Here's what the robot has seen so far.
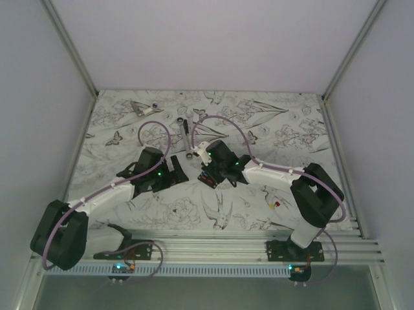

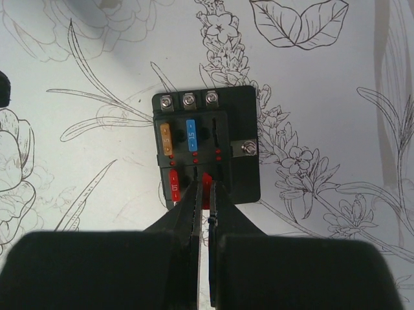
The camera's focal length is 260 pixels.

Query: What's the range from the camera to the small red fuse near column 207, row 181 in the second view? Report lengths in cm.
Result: roughly 13.9 centimeters
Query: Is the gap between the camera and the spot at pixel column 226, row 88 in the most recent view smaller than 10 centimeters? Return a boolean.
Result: false
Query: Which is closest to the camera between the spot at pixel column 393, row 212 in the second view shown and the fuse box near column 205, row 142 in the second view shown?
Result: the fuse box near column 205, row 142 in the second view shown
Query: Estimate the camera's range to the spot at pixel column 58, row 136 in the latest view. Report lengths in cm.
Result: roughly 17.6 centimeters
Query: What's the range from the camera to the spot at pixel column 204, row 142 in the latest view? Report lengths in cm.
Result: roughly 16.2 centimeters
